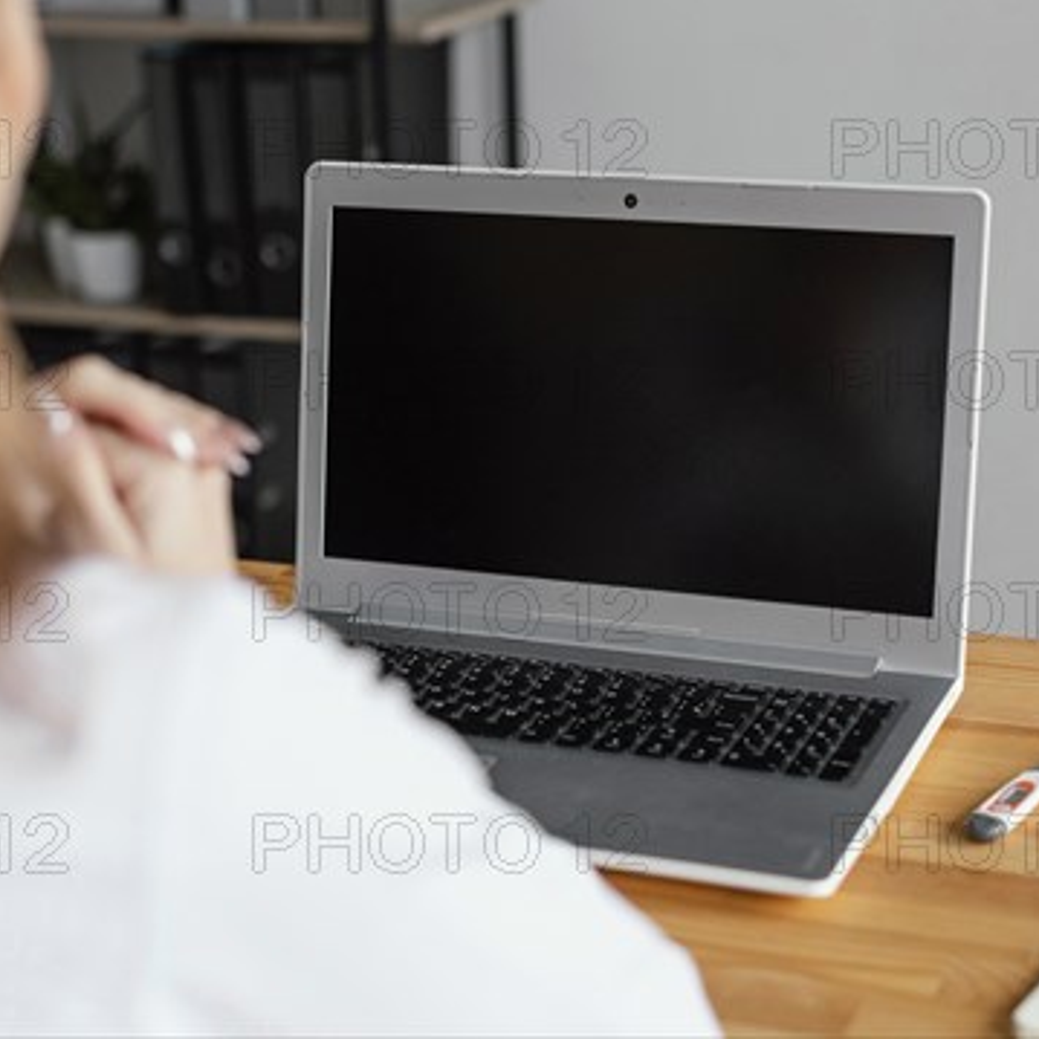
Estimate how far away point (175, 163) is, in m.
2.891
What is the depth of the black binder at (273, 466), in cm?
303.9
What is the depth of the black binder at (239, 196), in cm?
287.3
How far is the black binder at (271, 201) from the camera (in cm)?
284.6
